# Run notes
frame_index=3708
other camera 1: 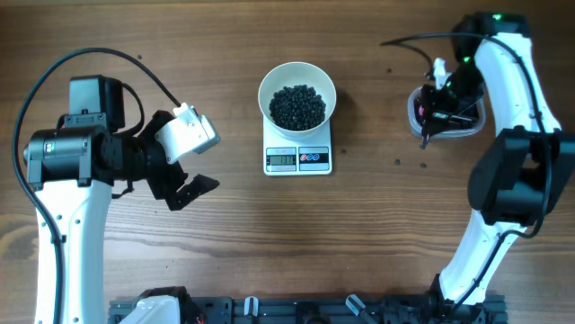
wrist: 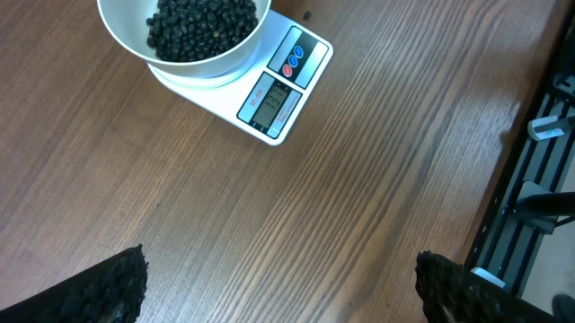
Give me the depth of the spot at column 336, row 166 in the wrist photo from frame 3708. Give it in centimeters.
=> Depth: 35.5 cm.
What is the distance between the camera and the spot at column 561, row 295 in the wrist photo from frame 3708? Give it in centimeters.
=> Looks like 33.1 cm.
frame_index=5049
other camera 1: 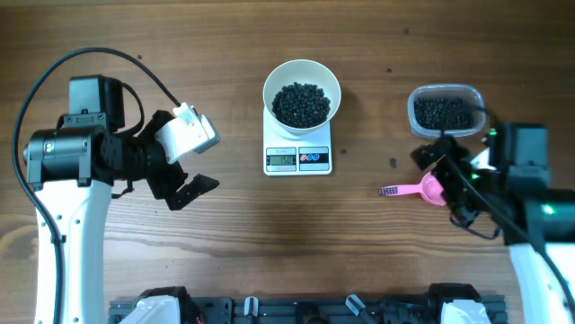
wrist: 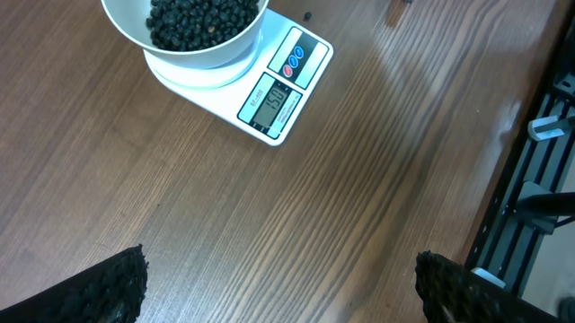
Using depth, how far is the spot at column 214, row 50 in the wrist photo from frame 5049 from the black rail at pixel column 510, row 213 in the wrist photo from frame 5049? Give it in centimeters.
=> Around 37.9 cm.
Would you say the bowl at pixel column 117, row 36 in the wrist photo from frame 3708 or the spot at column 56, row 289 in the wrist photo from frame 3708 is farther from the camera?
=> The bowl at pixel column 117, row 36 in the wrist photo from frame 3708, I'd say.
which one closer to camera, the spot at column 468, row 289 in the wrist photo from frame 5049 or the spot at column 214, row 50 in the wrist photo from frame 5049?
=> The spot at column 468, row 289 in the wrist photo from frame 5049, by the look of it.
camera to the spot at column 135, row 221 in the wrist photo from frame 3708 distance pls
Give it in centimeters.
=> It's 33.2 cm away.
